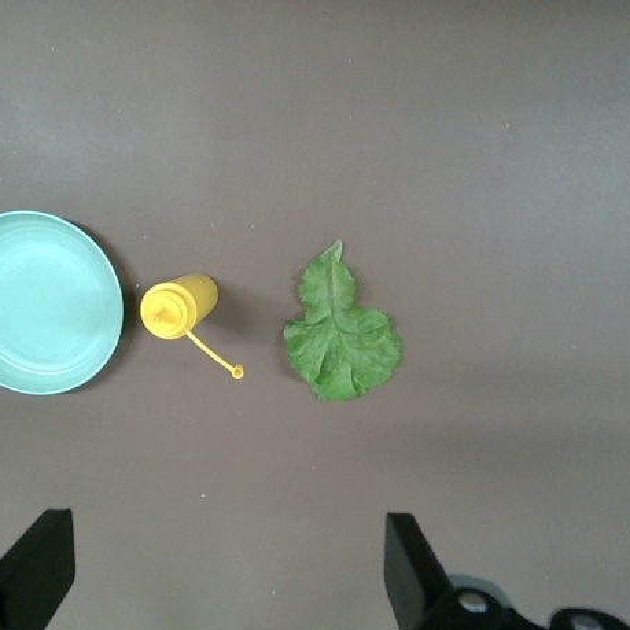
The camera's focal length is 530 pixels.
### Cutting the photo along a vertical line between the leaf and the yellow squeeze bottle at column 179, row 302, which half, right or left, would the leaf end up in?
right

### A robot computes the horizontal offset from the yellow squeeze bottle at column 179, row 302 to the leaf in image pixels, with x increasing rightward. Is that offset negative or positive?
positive

